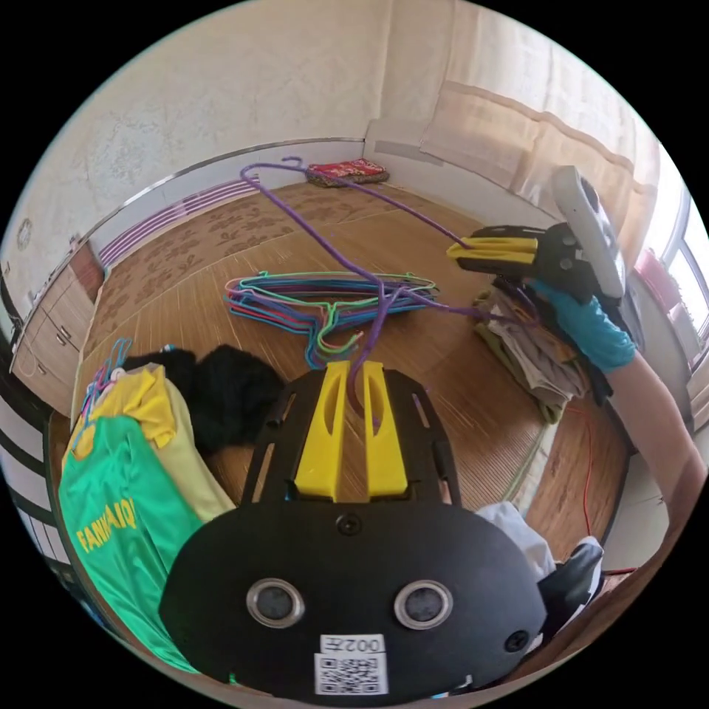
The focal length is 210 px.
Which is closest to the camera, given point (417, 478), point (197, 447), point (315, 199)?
point (417, 478)

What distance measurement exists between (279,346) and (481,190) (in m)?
1.764

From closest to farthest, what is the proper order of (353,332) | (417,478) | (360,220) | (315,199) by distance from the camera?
(417,478)
(353,332)
(360,220)
(315,199)

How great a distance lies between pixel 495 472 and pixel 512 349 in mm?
322

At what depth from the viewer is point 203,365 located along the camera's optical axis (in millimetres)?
422

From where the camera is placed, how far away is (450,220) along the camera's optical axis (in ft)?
3.621

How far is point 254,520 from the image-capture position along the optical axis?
0.146 ft

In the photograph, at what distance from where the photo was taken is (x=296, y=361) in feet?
1.583

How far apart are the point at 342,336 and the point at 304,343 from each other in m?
0.097

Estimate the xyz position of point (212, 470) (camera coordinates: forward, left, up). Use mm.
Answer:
(326, 293, -224)

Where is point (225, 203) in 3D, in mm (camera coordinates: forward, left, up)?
(1264, 1118, 1325)

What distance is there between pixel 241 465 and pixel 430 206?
178.6 cm

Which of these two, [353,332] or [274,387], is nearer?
[274,387]

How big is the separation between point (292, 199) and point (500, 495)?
1.879 meters

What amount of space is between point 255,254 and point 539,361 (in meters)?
1.067

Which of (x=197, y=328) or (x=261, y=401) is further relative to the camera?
(x=197, y=328)

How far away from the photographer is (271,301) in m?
0.473

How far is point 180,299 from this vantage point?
61.0 centimetres

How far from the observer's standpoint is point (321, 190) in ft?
4.419

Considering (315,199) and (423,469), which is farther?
(315,199)

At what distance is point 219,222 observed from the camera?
1.034 meters

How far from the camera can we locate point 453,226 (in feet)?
3.431

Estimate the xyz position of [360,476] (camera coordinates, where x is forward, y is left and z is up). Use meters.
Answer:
(0.350, -0.006, -0.217)
